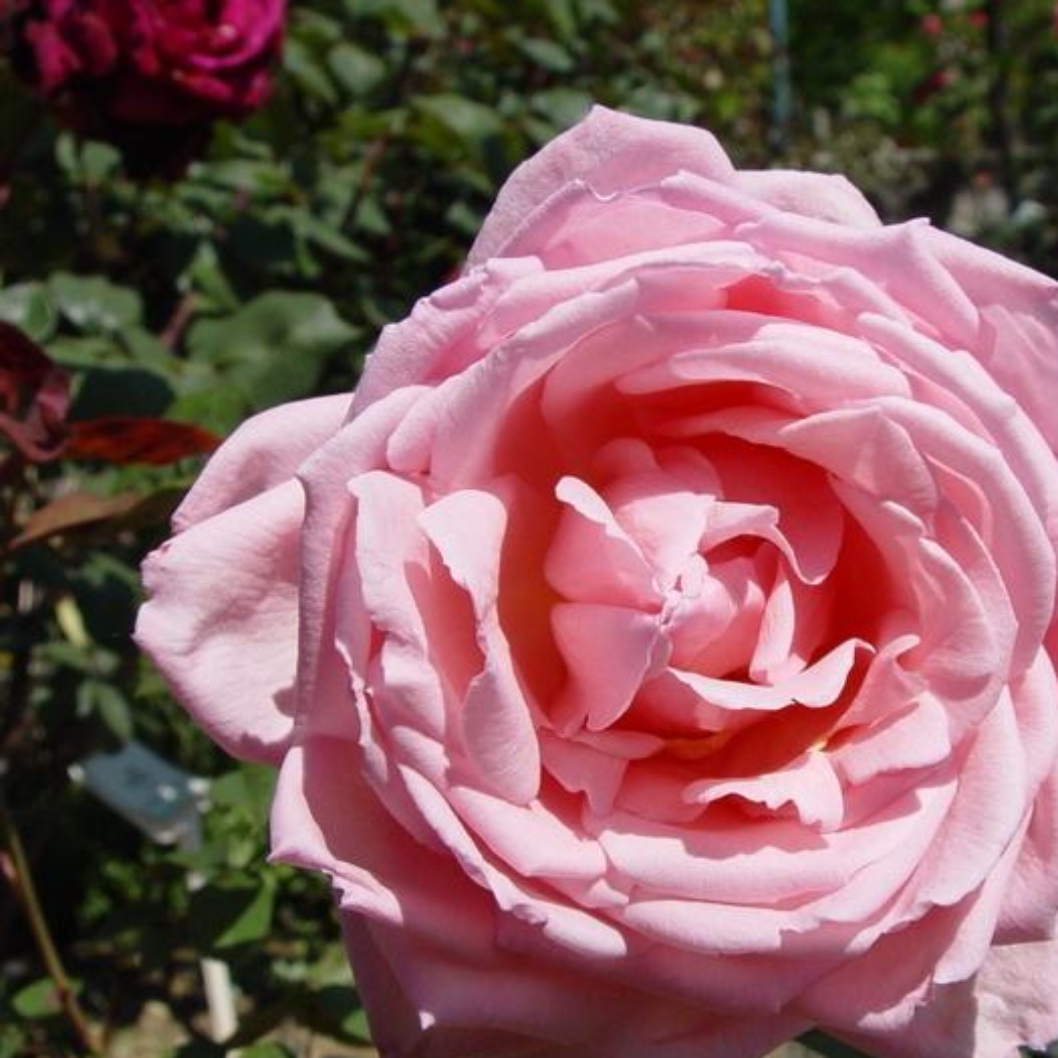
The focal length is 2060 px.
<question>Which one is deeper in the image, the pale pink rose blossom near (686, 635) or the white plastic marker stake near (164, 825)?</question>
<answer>The white plastic marker stake.</answer>
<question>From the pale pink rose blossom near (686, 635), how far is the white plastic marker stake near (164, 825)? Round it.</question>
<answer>About 26 cm.</answer>
